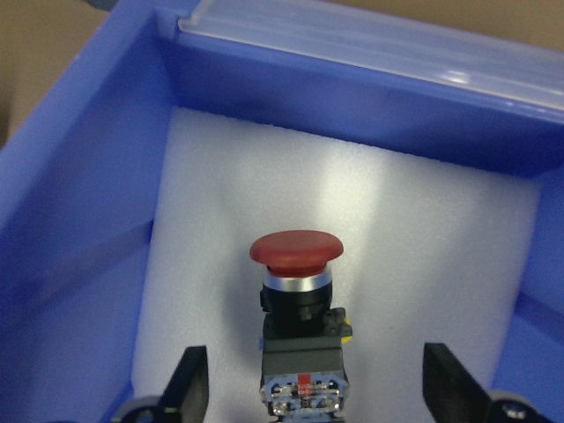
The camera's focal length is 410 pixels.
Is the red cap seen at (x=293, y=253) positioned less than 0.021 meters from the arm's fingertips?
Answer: No
